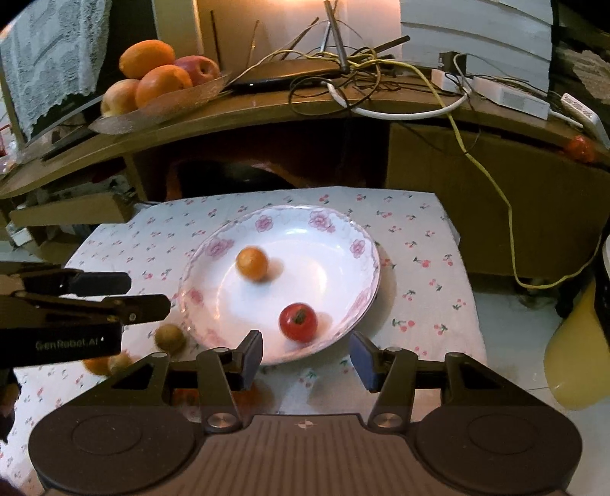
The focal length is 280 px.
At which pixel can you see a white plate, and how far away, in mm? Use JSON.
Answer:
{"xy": [305, 233], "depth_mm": 301}

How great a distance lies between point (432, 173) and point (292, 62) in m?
0.33

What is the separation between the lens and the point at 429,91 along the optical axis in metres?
0.34

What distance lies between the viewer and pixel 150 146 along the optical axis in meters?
0.34

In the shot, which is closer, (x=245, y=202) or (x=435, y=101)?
(x=435, y=101)

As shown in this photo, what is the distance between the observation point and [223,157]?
417 mm

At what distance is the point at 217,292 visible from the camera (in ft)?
0.88

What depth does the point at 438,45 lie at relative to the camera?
0.42 metres

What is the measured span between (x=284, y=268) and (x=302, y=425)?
231mm

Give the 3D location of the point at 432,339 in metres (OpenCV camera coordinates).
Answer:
(0.102, 0.058, 0.211)

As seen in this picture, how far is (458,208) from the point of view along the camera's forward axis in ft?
1.17

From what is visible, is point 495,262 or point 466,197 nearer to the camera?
point 466,197

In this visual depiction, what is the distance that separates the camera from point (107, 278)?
176 mm

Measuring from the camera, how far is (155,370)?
7.3 centimetres

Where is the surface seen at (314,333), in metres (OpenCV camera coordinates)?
(0.005, 0.048, 0.206)

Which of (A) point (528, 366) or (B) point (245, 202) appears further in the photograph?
(A) point (528, 366)

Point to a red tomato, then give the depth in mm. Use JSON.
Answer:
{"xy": [297, 321], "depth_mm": 197}

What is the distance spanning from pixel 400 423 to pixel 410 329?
18.0cm

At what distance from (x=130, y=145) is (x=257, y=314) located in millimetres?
317

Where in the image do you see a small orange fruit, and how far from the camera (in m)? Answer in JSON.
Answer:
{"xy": [252, 263], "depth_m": 0.260}
